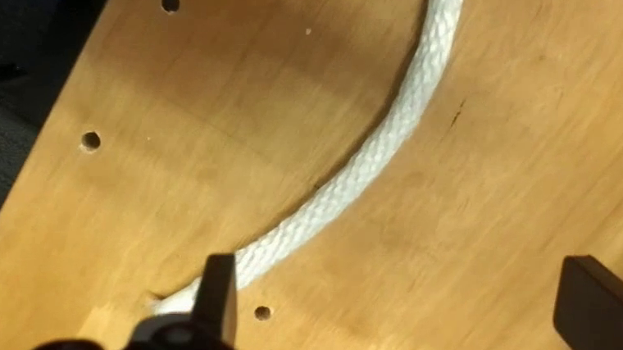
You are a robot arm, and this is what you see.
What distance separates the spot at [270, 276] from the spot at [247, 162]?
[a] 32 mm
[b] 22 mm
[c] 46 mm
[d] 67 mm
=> [d] 67 mm
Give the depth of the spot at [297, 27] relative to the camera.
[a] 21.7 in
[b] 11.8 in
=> [b] 11.8 in
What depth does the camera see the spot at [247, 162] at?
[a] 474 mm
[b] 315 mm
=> [b] 315 mm
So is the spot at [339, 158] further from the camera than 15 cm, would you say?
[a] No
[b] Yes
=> [b] Yes
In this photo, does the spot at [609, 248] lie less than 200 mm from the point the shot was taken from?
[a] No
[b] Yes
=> [a] No
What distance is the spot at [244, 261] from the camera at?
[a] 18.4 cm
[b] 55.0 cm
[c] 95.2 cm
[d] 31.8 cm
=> [d] 31.8 cm
